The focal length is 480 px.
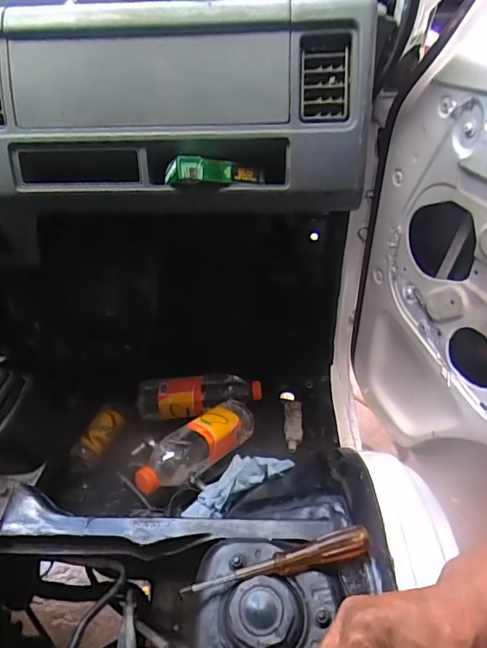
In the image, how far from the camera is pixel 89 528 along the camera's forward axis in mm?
574

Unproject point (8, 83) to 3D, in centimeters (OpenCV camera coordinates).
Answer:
(-25.6, -26.2, 52.2)

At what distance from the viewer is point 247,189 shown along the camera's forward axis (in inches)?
21.14

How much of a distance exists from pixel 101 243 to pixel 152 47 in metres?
0.451

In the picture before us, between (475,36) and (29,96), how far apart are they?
1.673 ft

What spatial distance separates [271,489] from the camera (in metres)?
0.694

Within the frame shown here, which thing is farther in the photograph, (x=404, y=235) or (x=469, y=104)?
(x=404, y=235)

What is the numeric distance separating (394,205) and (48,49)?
0.507 metres

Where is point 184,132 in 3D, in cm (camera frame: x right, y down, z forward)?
(-6.3, -20.6, 51.5)

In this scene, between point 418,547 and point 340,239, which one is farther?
point 340,239

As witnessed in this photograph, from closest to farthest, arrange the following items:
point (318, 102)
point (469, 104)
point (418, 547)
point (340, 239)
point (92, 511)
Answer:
point (318, 102)
point (469, 104)
point (418, 547)
point (92, 511)
point (340, 239)

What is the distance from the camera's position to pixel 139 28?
500 millimetres

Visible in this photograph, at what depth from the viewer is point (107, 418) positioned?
36.09 inches

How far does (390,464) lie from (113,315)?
1.902 feet

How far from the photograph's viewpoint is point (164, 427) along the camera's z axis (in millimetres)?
956

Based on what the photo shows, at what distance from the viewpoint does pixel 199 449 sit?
0.845 m

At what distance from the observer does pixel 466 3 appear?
0.572 meters

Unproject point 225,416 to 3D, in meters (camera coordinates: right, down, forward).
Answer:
(-0.034, 0.168, 0.869)

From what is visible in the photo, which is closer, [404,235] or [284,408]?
[404,235]

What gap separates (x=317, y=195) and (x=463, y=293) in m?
0.270

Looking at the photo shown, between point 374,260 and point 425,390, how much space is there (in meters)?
0.235

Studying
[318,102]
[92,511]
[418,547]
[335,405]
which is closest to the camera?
[318,102]

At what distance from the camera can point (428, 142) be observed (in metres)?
0.636
